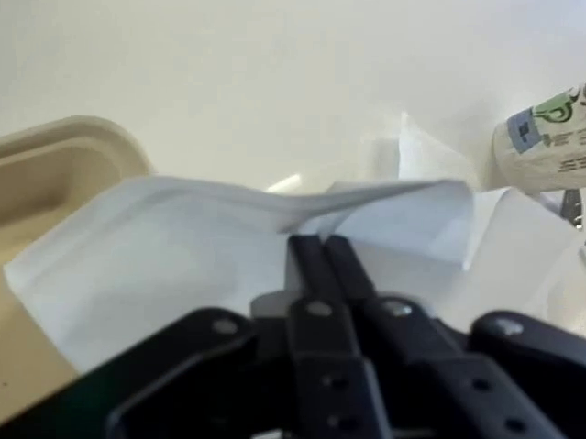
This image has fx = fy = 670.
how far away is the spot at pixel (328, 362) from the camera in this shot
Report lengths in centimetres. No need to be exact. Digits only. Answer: 10
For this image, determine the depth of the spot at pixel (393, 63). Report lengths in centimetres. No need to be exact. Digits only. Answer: 47
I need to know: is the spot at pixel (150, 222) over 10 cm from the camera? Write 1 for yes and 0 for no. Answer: 1
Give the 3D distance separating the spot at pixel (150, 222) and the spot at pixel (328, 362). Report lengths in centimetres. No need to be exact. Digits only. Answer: 9
